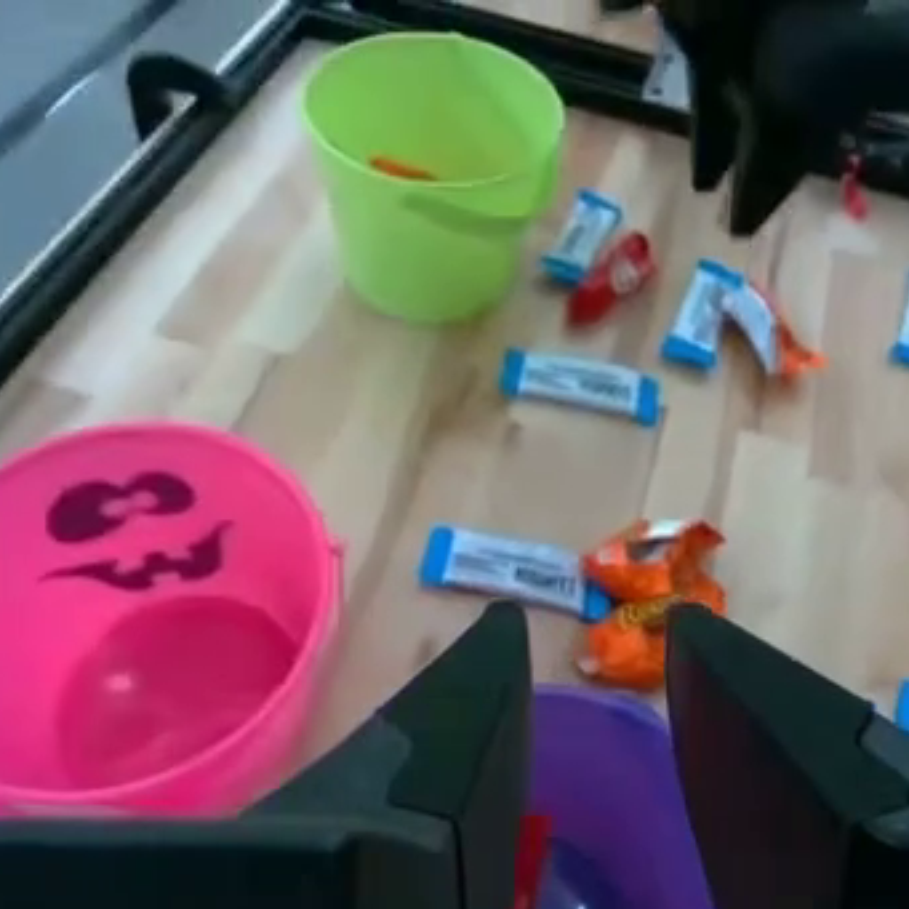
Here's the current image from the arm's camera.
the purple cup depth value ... 32.5 cm
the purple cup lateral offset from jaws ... 2.1 cm to the right
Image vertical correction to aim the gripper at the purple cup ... down
